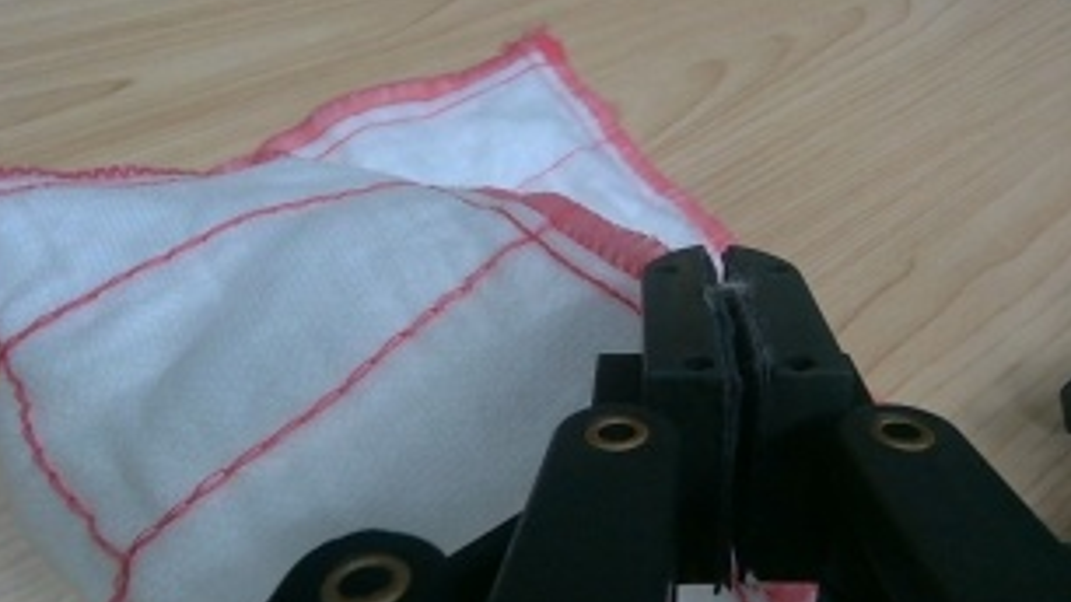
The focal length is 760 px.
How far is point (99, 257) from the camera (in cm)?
15.6
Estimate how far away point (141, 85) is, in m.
0.191
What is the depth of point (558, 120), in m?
0.222
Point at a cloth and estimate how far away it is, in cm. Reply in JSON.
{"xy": [271, 334], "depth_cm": 15.3}
